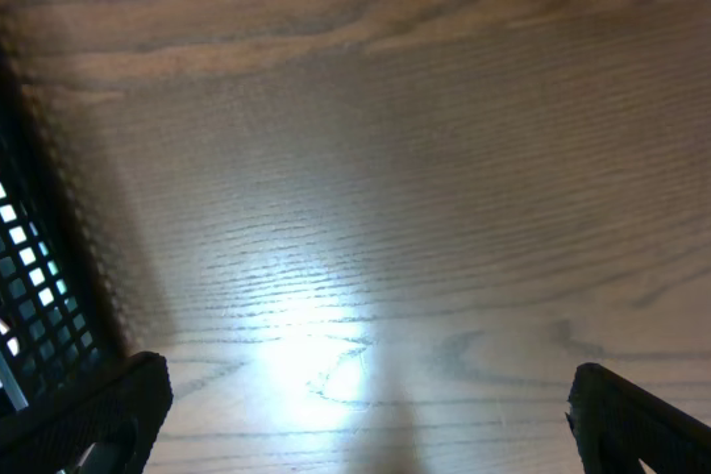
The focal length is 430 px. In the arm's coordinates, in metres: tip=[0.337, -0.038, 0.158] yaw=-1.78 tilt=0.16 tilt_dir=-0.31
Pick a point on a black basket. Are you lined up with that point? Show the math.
Black basket: pixel (20, 275)
Going straight down, the gripper lands at: (363, 217)
Error right in the image ~ -0.181 m
Error up in the image ~ -0.021 m
Image right, in the arm's axes = (cos(yaw), sin(yaw)) = (cos(-1.78), sin(-1.78)) = (-0.208, -0.978)
Image up, in the arm's axes = (-sin(yaw), cos(yaw)) = (0.978, -0.208)
Move = error right * image right + error up * image up = -0.181 * (-0.208, -0.978) + (-0.021) * (0.978, -0.208) = (0.017, 0.181) m
Goal = tip + move = (0.337, -0.038) + (0.017, 0.181) = (0.354, 0.143) m
Length of the move = sqrt(0.017**2 + 0.181**2) = 0.182 m
Lined up (within 0.02 m)? 0.182 >= 0.02, so no
